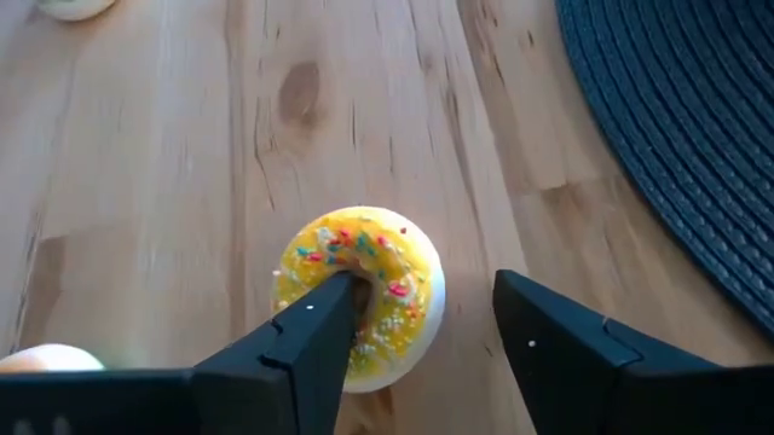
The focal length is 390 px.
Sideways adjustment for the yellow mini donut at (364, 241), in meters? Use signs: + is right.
-0.018
